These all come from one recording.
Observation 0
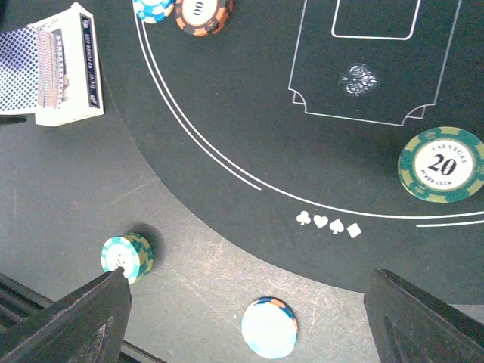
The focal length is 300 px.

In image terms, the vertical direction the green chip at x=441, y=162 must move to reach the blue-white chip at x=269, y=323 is down.
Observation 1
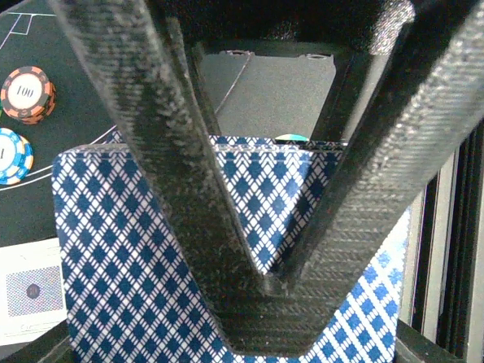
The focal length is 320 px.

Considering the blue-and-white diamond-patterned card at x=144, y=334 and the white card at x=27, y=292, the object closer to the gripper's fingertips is the blue-and-white diamond-patterned card.
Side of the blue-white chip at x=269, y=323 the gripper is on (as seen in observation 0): left
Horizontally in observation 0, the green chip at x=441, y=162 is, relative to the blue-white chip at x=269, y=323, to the right.
